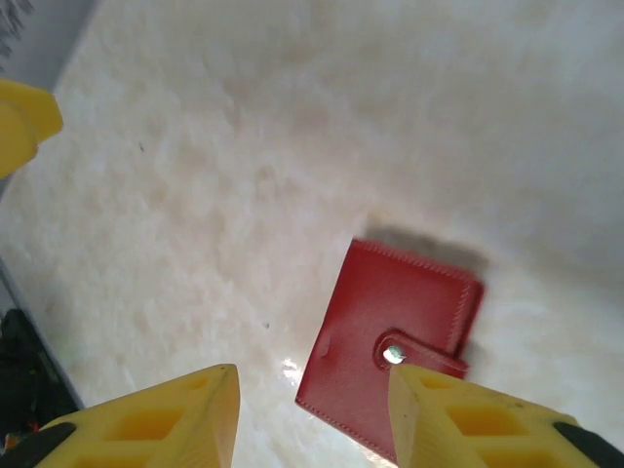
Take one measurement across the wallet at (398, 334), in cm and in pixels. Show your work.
True size ~ 10.4 cm
Endpoints: (359, 443), (426, 259)
Size in pixels = sqrt((426 - 359)**2 + (443 - 259)**2) = 196 px
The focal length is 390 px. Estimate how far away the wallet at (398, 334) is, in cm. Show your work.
Depth = focal length * true size / size in pixels = 390 * 10.4 / 196 = 20.7 cm
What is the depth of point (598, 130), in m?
0.189
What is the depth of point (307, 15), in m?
0.296
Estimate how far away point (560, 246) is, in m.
0.188
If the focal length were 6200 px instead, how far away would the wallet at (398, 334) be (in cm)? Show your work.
Depth = focal length * true size / size in pixels = 6200 * 10.4 / 196 = 329.0 cm
